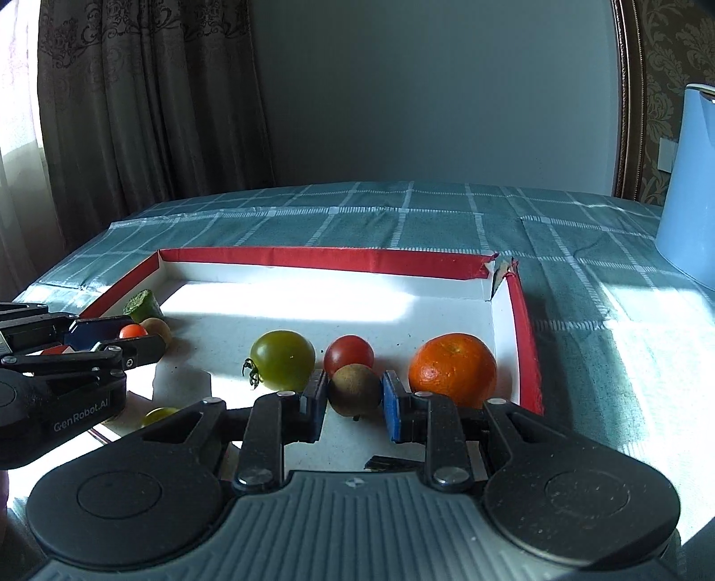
<question>Along the viewing direction, how far away is the round brown fruit @ [354, 390], in cm? Answer in a sentence.</question>
<answer>From the lens, the round brown fruit @ [354, 390] is about 13.2 cm away.</answer>
<question>Distance, the orange @ [452, 363] to the spot at pixel [215, 250], in cm? Answer in a sentence.</question>
<answer>From the orange @ [452, 363] to the spot at pixel [215, 250] it is 22.2 cm.</answer>
<question>Which of the spot at pixel [613, 426] and the spot at pixel [91, 310] is at the front, depth-wise? Answer in a sentence.</question>
<answer>In the depth comparison of the spot at pixel [613, 426] and the spot at pixel [91, 310], the closer one is the spot at pixel [613, 426].</answer>
<question>Say which is nearer to the lens: the orange @ [452, 363] or the spot at pixel [542, 153]. Answer in a sentence.</question>
<answer>Out of the orange @ [452, 363] and the spot at pixel [542, 153], closest to the camera is the orange @ [452, 363].</answer>
